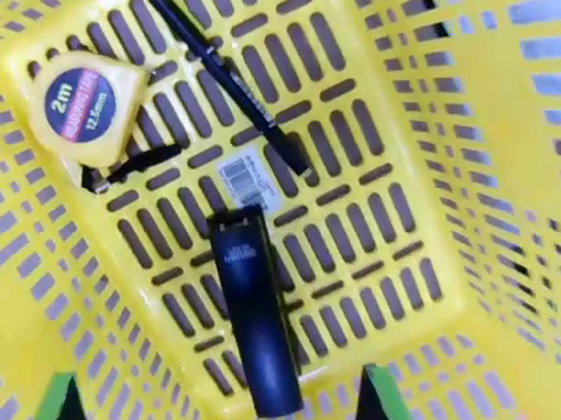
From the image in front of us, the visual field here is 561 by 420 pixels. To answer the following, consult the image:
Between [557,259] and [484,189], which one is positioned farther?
[484,189]

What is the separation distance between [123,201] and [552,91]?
8.98 inches

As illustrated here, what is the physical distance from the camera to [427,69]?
8.46 inches

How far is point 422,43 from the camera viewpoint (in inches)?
8.14

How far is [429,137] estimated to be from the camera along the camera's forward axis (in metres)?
0.254

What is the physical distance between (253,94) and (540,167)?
0.506 feet

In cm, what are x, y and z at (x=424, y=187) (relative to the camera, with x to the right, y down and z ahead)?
(8.5, -1.4, 28.9)

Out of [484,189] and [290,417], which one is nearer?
[484,189]

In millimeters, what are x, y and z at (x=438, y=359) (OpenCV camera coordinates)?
(99, 91, 291)

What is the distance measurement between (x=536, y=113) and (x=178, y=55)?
0.184 m

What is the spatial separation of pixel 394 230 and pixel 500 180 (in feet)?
0.334

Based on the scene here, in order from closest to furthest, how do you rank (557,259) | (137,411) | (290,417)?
(557,259), (137,411), (290,417)

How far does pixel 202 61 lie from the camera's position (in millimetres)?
256

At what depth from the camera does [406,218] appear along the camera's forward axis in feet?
0.980

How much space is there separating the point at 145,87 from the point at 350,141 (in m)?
0.118

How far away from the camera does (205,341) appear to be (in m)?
0.310

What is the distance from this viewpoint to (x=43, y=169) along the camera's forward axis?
258 millimetres

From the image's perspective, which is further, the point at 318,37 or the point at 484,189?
the point at 318,37

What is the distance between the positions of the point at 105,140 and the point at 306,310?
0.157 meters

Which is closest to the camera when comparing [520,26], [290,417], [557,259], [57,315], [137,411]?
[520,26]

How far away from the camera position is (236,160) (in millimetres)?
279

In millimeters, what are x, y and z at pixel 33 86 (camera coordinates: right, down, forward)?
(-135, -70, 249)

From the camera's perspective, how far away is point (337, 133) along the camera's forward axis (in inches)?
11.06
